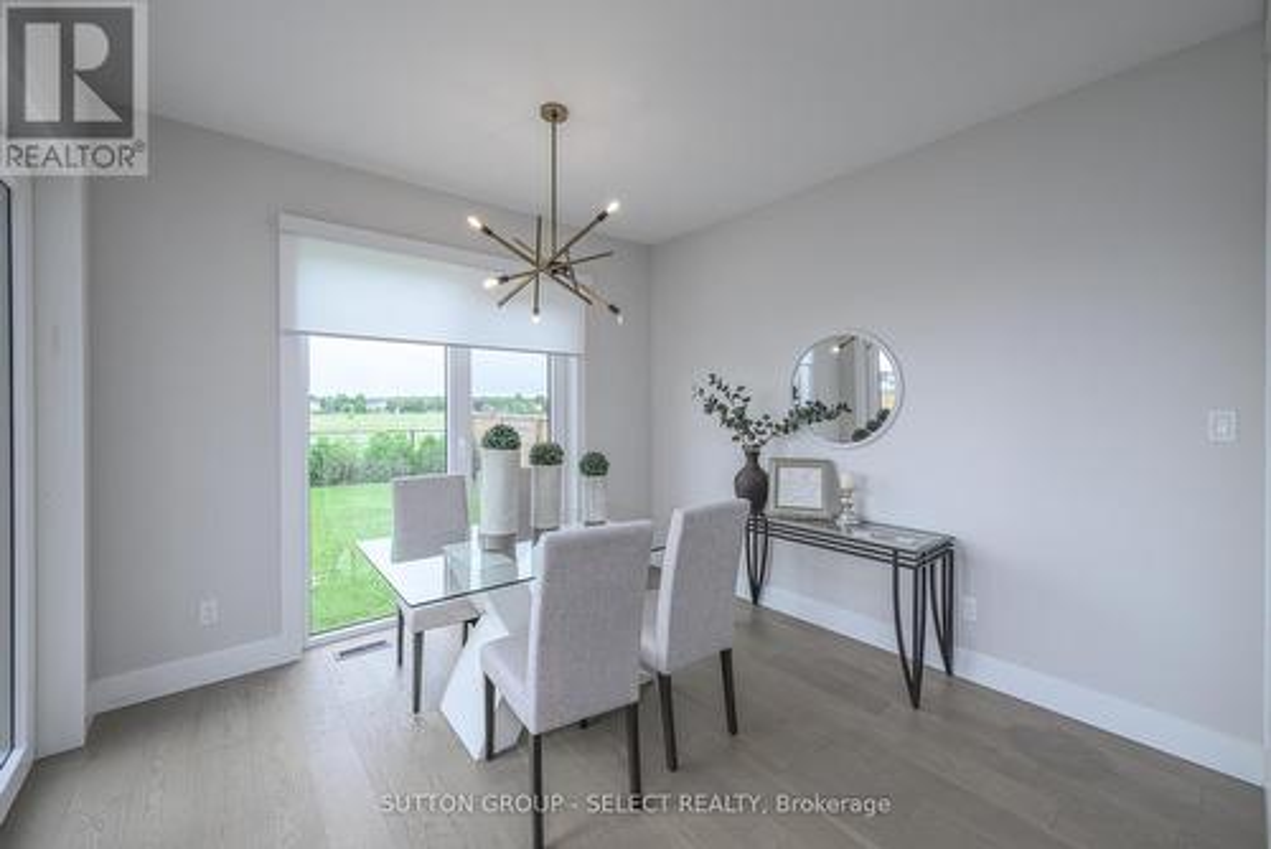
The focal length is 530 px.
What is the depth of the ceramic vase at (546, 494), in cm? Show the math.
Edges: (546, 465), (546, 530)
Real size ≈ 30.1 cm
Size in the image = 530 - 465 = 65 px
Depth = focal length · real size / size in the image = 530 · 30.1 / 65 = 245.4 cm
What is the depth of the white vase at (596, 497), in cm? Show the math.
Edges: (594, 476), (595, 525)
Real size ≈ 22.8 cm
Size in the image = √((595 - 594)² + (525 - 476)²) = 49 px
Depth = focal length · real size / size in the image = 530 · 22.8 / 49 = 246.6 cm
